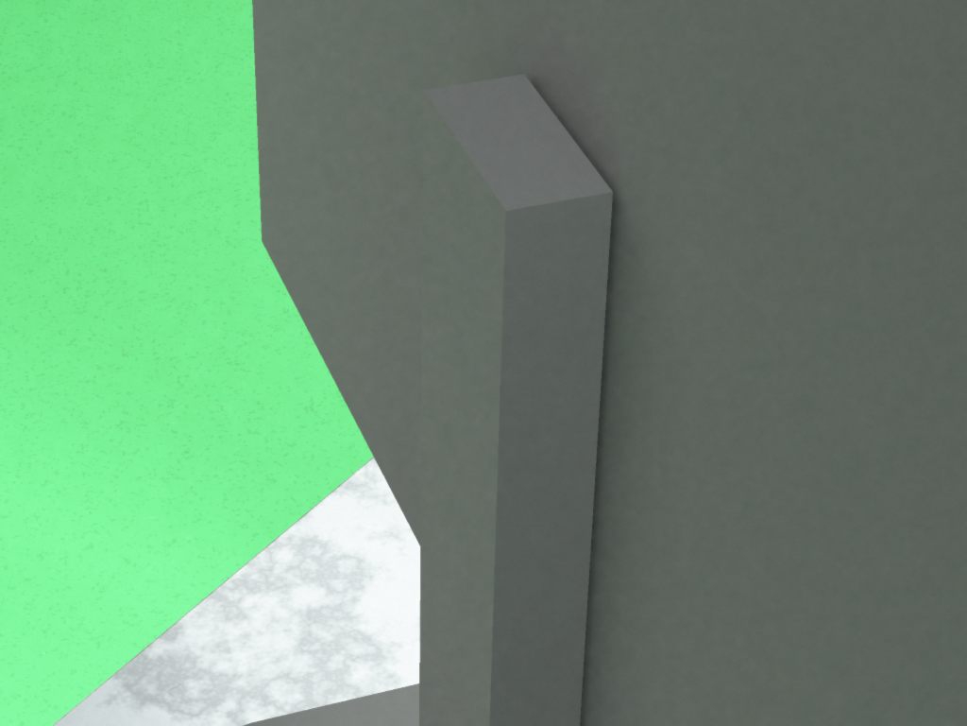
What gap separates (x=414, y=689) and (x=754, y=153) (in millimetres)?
370

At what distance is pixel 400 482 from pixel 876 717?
12.80 inches

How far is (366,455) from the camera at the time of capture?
193.5cm

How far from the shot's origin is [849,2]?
0.409m

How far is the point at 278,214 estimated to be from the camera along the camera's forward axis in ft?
2.806

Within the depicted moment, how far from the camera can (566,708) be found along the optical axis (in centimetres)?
61.9

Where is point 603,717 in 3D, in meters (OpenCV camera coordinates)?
(0.030, 0.089, 0.609)

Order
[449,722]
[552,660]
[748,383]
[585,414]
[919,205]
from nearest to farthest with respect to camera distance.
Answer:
[919,205]
[748,383]
[585,414]
[552,660]
[449,722]

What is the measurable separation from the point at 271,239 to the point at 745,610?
1.323ft

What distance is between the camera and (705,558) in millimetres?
521

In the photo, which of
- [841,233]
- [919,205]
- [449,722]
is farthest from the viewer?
[449,722]

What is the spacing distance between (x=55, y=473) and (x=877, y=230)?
155.1 cm

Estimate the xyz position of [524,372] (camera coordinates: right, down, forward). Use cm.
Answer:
(0.9, 0.2, 55.0)

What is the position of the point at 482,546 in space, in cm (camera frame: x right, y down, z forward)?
(0.0, 4.5, 58.8)

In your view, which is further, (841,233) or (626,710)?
(626,710)

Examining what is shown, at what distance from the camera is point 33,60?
2.443 metres

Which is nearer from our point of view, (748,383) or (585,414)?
(748,383)

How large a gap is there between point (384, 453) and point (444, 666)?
0.140m

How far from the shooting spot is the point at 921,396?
0.411 metres

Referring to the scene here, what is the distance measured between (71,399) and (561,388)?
147.4cm

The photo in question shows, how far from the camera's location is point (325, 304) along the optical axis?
813mm

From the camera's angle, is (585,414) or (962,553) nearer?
(962,553)

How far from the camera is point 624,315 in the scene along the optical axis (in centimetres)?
54.0
